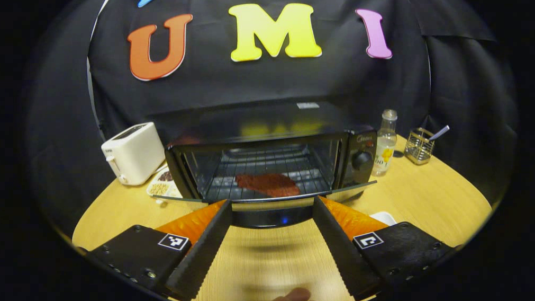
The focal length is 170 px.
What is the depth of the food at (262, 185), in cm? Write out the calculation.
True span ≈ 11.1 cm
Endpoints: (237, 185), (296, 185)
Span in pixels = 296 − 237 = 59 px
Depth = focal length × true span ÷ span in pixels = 170 × 11.1 ÷ 59 = 32.0 cm
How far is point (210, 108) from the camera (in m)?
0.573
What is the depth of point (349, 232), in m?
0.078
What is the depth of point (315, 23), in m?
0.511
